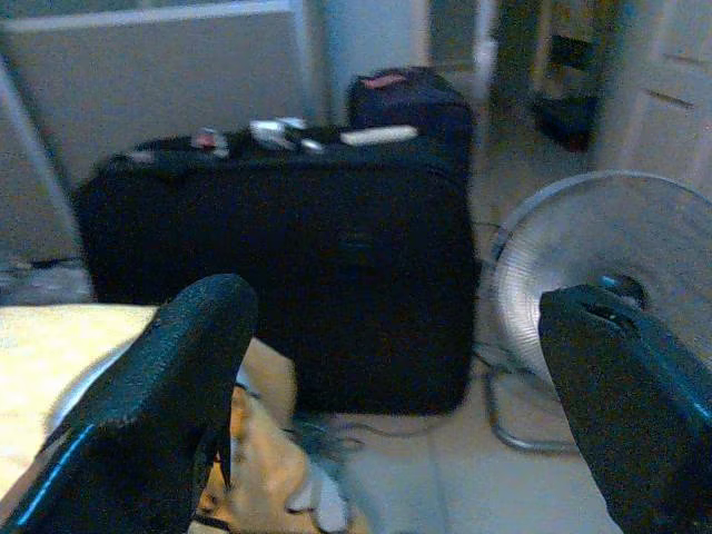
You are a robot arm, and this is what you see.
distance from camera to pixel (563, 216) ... 33.3 inches
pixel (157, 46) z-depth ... 37.2 inches
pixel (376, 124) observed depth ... 36.1 inches
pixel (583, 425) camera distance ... 3.3 inches
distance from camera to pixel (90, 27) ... 36.4 inches
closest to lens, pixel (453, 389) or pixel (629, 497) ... pixel (629, 497)
